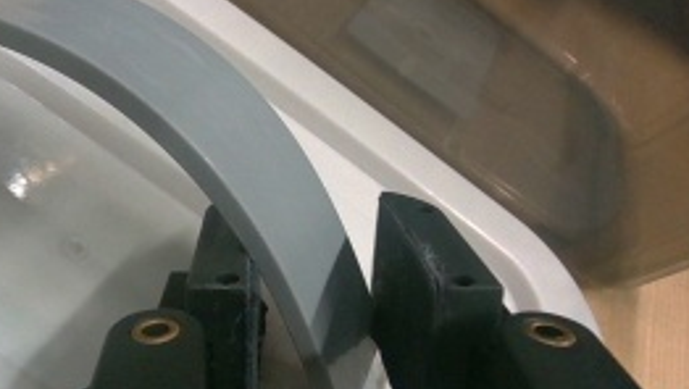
pixel x=103, y=329 distance to camera: 9.8cm
range pixel x=14, y=232 to pixel x=361, y=111: 10.4cm
pixel x=319, y=145 z distance from camera: 16.3cm
pixel x=6, y=324 distance from pixel x=103, y=329: 1.7cm
line length pixel x=306, y=130 to pixel x=48, y=98: 7.2cm
camera-to-pixel x=6, y=324 distance: 9.2cm
